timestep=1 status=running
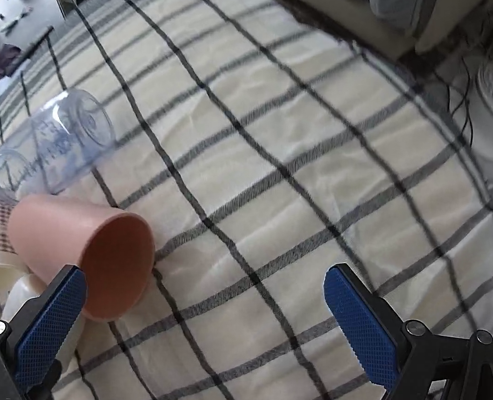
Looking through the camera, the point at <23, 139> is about 17.1 centimetres away.
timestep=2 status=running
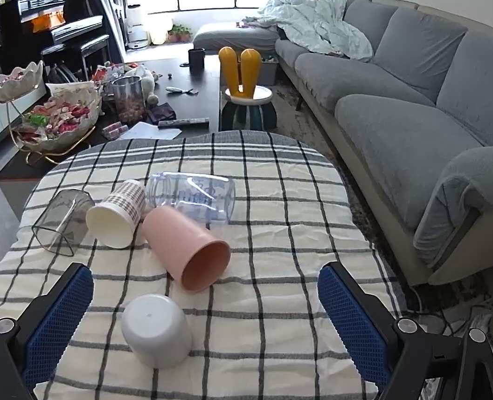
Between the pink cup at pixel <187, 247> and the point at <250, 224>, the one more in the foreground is the pink cup at pixel <187, 247>.
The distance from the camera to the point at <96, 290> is 31.7 centimetres.
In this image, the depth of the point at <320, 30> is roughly 182.9 centimetres.
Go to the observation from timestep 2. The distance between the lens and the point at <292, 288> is 34.3 centimetres.
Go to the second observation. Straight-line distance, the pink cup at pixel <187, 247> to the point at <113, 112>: 80.7 centimetres.
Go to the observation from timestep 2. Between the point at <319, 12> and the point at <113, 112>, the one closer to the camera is the point at <113, 112>.
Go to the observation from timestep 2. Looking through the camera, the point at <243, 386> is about 24.7 centimetres away.
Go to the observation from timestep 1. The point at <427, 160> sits 17.5 centimetres from the camera.
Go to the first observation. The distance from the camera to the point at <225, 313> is 17.8 centimetres.
